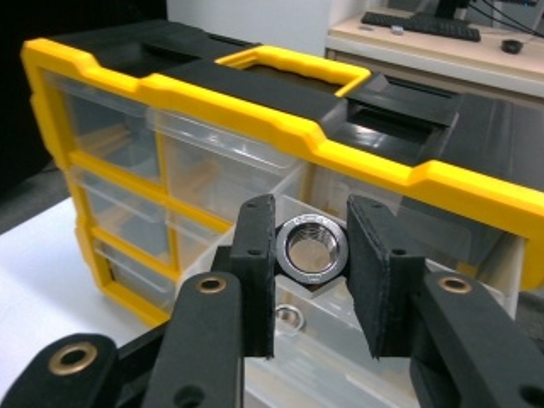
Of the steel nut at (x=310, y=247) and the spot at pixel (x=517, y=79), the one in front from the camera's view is the steel nut at (x=310, y=247).
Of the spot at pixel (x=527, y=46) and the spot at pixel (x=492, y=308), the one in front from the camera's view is the spot at pixel (x=492, y=308).
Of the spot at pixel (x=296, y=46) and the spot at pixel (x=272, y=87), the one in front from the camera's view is the spot at pixel (x=272, y=87).
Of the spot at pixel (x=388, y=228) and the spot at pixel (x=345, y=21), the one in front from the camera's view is the spot at pixel (x=388, y=228).
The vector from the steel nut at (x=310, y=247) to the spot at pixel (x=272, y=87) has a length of 177 millimetres.
